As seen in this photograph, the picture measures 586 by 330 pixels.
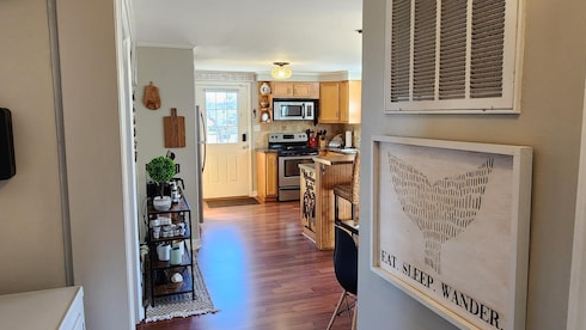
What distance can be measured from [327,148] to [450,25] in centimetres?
671

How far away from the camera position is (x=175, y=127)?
4.47 m

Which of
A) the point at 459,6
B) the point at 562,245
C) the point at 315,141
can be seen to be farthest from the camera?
the point at 315,141

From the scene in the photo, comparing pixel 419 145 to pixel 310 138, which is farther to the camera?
pixel 310 138

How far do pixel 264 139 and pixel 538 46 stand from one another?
6.92 m

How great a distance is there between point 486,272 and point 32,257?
1330 mm

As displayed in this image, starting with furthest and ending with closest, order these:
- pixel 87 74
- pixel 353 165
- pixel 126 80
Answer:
pixel 353 165, pixel 126 80, pixel 87 74

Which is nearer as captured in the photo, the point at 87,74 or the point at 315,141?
the point at 87,74

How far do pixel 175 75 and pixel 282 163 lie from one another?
121 inches

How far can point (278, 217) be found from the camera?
243 inches

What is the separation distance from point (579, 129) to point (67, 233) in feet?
4.65

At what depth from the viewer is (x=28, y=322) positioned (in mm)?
1093

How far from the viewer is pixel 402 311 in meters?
1.41

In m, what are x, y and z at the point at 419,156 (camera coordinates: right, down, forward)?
(0.37, -0.03, 1.22)

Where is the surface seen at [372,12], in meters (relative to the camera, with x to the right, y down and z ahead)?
(0.29, -0.55, 1.49)

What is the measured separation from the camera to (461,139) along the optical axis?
1.09 meters

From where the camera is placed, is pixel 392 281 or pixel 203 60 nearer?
pixel 392 281

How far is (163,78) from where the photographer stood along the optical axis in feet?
14.5

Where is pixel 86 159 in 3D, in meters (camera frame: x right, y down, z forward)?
(-0.65, -0.02, 1.33)

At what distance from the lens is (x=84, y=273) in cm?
136

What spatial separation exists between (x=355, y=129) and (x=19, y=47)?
267 inches

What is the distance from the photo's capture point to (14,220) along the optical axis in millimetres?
1308

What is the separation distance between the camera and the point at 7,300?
1.22 meters
